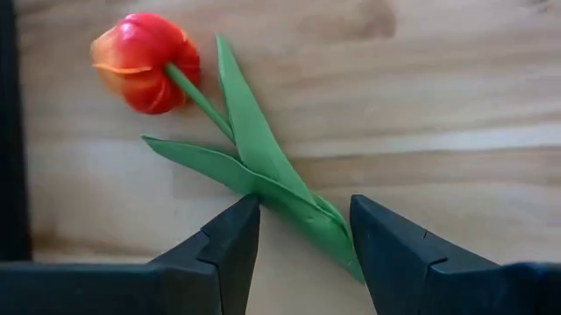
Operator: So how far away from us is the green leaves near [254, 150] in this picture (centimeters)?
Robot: 10.8 cm.
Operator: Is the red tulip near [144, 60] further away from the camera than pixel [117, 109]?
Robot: No.
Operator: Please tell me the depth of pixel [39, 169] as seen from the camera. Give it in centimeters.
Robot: 14.3 cm.
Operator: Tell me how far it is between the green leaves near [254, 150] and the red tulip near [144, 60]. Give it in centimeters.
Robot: 4.9 cm.
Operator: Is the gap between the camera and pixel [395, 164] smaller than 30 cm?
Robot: Yes.
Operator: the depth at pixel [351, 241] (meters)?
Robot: 0.107 m.
